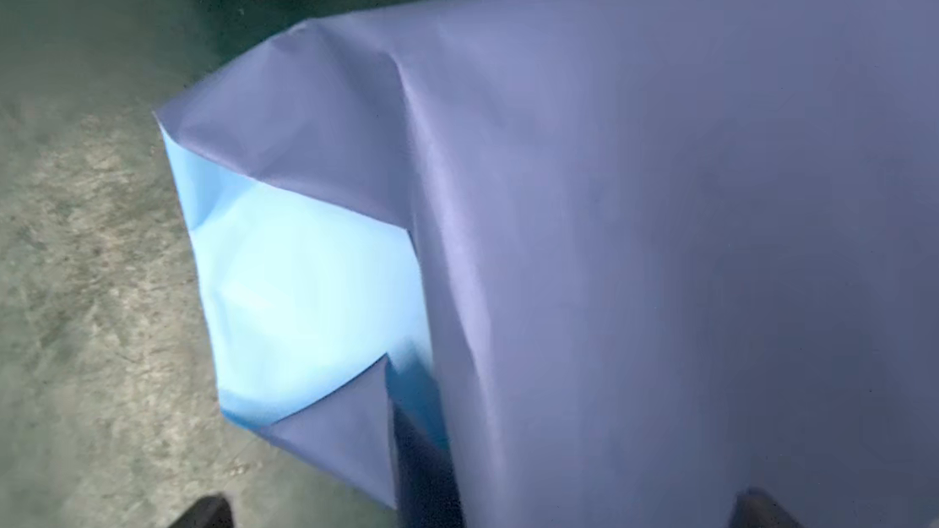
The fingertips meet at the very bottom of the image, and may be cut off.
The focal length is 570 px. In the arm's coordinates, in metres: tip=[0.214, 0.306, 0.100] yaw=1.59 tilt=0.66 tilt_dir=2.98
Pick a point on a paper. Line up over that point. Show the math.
Paper: pixel (784, 239)
Where the gripper would land: (458, 504)
Gap right in the picture: about 0.069 m
Gap up in the picture: about 0.046 m
Picture right, in the arm's axes = (cos(yaw), sin(yaw)) = (cos(1.59), sin(1.59)) = (-0.019, 1.000)
Picture up, in the arm's axes = (-sin(yaw), cos(yaw)) = (-1.000, -0.019)
Move = gap right * picture right + gap up * picture up = 0.069 * (-0.019, 1.000) + 0.046 * (-1.000, -0.019) = (-0.047, 0.068) m
New position = tip + move = (0.214, 0.306) + (-0.047, 0.068) = (0.167, 0.374) m
Length of the move = sqrt((-0.047)^2 + 0.068^2) = 0.083 m
Lined up to begin with (within 0.02 m)? 0.083 >= 0.02, so no
